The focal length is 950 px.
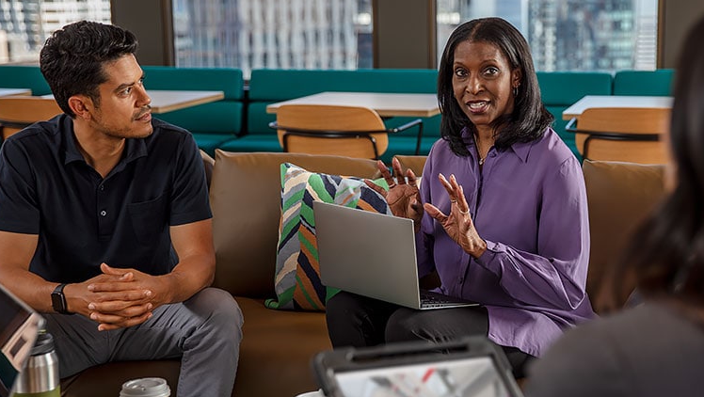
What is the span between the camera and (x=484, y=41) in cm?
229

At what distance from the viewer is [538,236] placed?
2.18m

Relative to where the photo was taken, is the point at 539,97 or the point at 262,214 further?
the point at 262,214

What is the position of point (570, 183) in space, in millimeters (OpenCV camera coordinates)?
(497, -33, 2156)

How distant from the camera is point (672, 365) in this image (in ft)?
2.19

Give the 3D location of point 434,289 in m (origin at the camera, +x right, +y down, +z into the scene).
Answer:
(0.21, 0.23, 2.43)

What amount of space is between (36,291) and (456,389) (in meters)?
1.60

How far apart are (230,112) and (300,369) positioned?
4066mm

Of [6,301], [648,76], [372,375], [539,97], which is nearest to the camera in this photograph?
[372,375]

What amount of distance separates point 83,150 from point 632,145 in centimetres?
243

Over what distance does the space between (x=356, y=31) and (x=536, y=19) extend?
1226mm

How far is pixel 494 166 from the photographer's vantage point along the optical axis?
2.26 metres

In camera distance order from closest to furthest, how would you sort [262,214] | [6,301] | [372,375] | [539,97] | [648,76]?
[372,375] < [6,301] < [539,97] < [262,214] < [648,76]

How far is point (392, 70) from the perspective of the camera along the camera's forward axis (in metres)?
6.11

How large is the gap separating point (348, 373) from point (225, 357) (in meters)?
1.42

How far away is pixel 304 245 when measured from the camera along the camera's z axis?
2.62m

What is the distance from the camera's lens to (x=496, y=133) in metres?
2.32

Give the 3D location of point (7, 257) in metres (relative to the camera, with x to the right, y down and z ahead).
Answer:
(-0.84, 0.14, 2.30)

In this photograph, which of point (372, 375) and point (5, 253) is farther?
point (5, 253)

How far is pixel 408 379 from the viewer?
2.92 ft

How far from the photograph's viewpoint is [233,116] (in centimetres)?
624

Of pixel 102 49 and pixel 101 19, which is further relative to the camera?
pixel 101 19

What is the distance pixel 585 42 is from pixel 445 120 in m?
4.12
